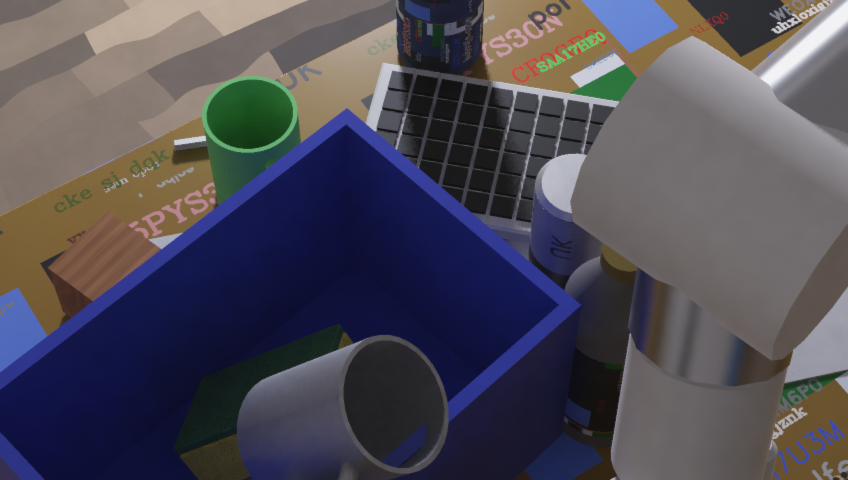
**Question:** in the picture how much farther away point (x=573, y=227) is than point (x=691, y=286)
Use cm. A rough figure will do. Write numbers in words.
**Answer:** Forty centimetres.

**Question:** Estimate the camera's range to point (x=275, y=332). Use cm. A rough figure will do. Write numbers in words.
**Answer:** One hundred eighteen centimetres.

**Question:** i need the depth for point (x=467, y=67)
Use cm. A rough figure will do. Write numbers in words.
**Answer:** One hundred thirty centimetres.

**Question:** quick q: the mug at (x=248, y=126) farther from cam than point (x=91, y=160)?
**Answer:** No.

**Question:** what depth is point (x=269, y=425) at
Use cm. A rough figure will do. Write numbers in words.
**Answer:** Ninety-four centimetres.

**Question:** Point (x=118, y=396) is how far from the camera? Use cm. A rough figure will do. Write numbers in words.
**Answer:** One hundred eight centimetres.

